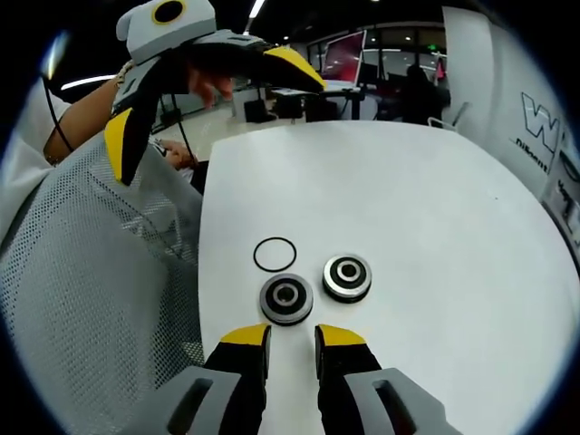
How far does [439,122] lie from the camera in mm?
1156

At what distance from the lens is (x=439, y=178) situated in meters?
0.29

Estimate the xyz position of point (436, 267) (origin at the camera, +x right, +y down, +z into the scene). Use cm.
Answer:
(15.5, 4.0, 16.2)

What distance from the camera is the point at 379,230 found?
0.672 feet

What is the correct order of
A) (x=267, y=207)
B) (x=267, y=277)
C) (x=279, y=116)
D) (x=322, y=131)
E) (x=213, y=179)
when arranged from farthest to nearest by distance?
1. (x=279, y=116)
2. (x=322, y=131)
3. (x=213, y=179)
4. (x=267, y=207)
5. (x=267, y=277)

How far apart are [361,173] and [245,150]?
0.826ft

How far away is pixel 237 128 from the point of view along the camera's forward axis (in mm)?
2776

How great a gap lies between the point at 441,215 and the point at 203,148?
277.9cm

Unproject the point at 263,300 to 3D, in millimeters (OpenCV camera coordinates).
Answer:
(-23, 54, 140)

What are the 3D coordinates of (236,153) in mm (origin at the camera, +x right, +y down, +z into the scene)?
(-122, -168, 383)

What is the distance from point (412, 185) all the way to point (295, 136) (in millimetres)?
301

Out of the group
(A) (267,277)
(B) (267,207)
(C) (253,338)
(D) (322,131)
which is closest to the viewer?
(C) (253,338)

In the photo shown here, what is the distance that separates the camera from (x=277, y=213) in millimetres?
234

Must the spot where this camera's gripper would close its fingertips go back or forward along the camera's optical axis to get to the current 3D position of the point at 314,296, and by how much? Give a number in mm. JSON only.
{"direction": "forward", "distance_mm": 32}

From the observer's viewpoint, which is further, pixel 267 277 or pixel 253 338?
pixel 267 277

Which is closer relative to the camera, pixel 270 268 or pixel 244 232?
pixel 270 268

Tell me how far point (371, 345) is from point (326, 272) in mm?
73

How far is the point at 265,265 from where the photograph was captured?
0.18 m

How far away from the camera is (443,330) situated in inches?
4.55

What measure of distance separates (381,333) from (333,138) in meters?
0.42

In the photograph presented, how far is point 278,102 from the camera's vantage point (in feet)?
9.01

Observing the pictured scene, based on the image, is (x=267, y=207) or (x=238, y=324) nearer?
(x=238, y=324)

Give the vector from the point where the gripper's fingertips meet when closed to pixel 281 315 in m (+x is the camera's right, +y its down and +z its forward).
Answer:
(-0.012, 0.000, 0.005)

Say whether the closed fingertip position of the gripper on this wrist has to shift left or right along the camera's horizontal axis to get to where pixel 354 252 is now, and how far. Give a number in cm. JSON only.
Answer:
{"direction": "right", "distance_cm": 5.9}

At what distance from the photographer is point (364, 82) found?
69.68 inches

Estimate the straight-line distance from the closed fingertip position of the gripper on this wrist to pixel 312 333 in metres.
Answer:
0.02

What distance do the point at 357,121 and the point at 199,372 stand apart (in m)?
0.70
